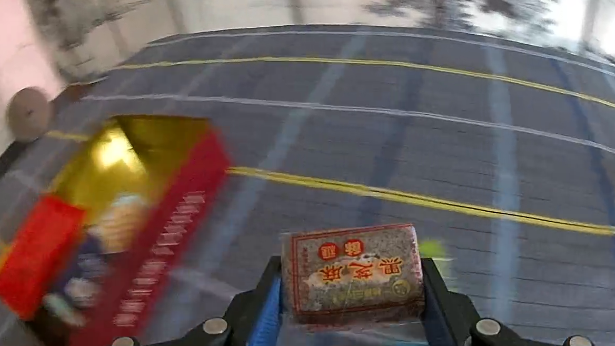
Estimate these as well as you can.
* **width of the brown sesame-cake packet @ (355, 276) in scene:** 1.8 inches.
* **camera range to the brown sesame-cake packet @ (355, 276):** 4.1 inches.
